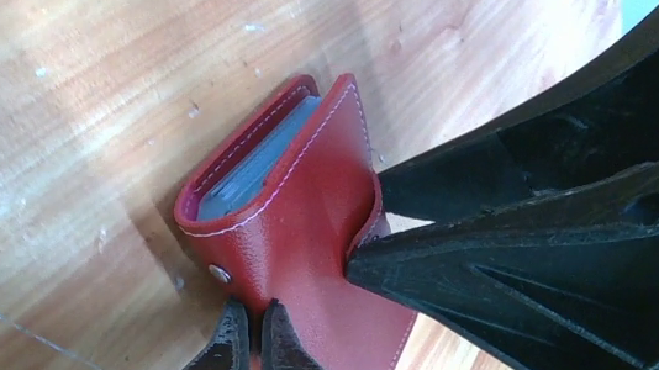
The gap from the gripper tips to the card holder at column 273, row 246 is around 2.7 centimetres.
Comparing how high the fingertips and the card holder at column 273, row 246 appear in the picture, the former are lower.
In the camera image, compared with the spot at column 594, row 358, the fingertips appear higher.
